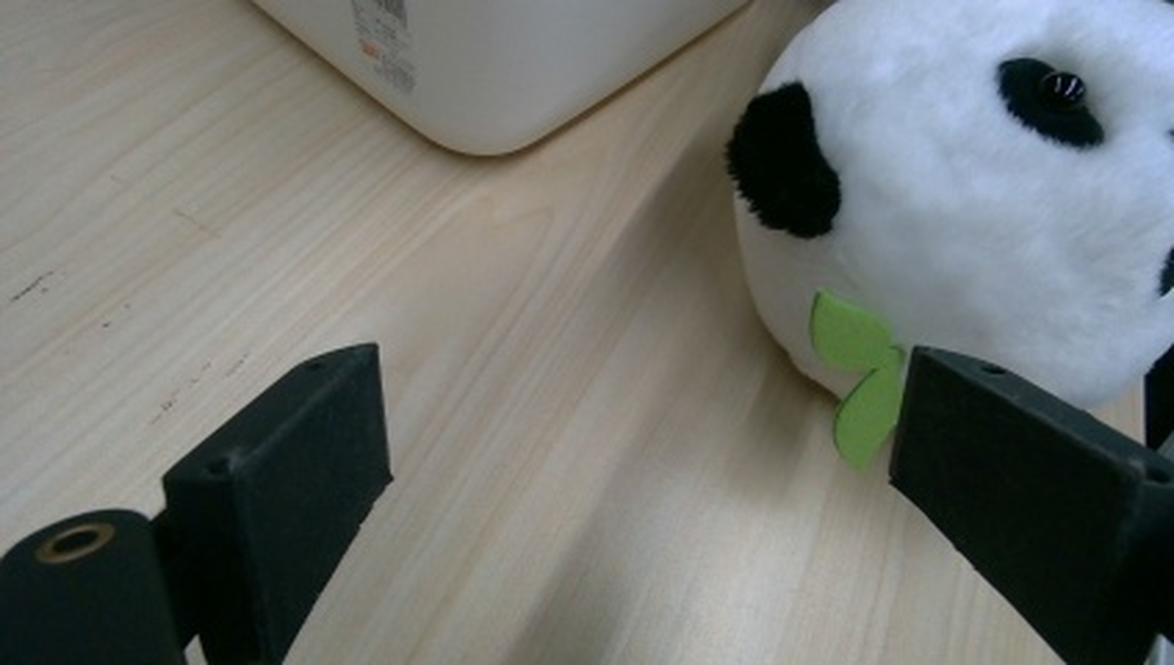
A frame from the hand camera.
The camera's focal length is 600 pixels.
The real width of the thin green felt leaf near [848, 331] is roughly 1.9 centimetres.
